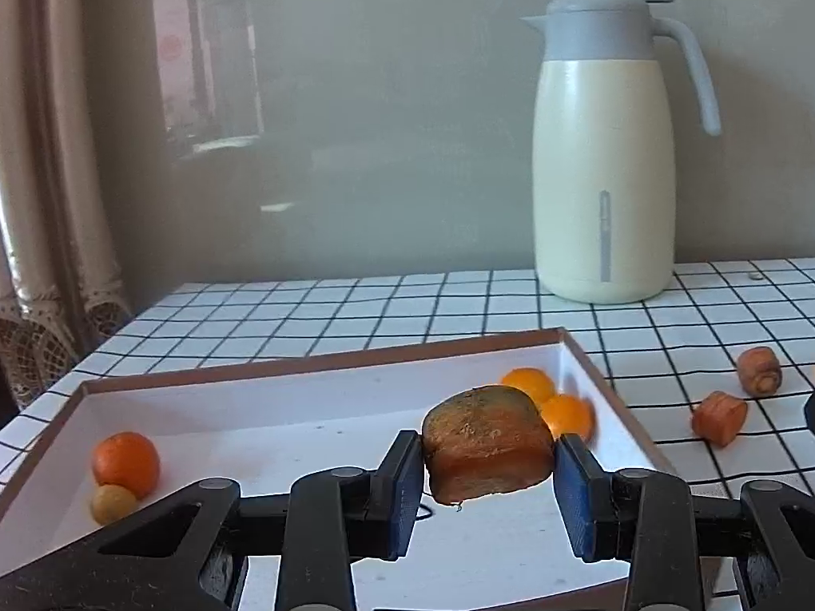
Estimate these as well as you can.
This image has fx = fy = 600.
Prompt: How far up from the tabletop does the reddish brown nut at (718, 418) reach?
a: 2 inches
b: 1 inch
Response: b

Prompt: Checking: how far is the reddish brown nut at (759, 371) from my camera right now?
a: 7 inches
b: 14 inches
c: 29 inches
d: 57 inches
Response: b

